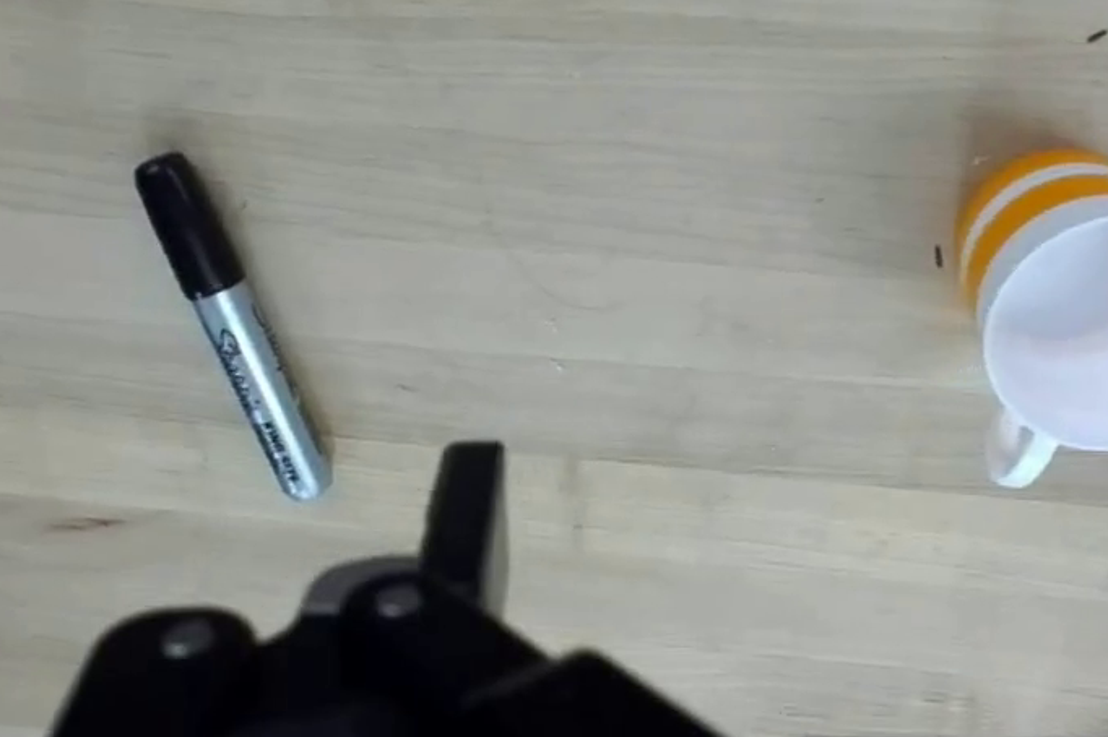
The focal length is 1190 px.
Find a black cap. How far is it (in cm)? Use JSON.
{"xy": [189, 228], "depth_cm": 42.0}
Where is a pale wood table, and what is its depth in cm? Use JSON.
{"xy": [614, 99], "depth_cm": 40.5}
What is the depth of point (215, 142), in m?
0.426
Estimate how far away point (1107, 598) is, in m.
0.465
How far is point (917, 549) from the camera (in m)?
0.466
